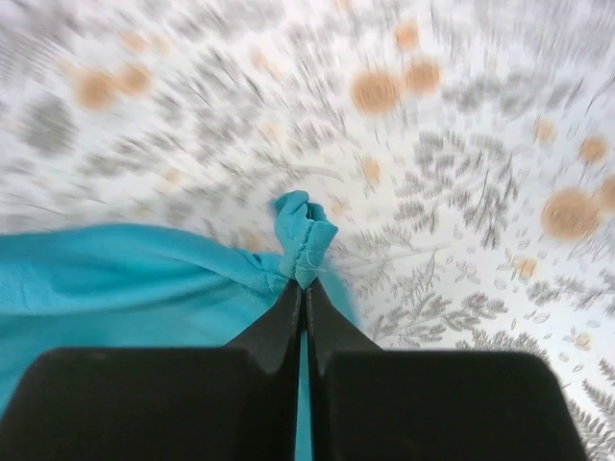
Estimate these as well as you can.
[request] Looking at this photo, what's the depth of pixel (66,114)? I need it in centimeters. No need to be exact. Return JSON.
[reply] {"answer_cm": 36}
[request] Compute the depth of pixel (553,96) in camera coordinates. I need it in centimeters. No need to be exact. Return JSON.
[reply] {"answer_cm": 30}
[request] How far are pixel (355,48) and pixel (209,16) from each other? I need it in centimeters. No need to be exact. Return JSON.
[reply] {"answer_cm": 14}
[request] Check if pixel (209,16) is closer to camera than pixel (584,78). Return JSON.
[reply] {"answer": false}
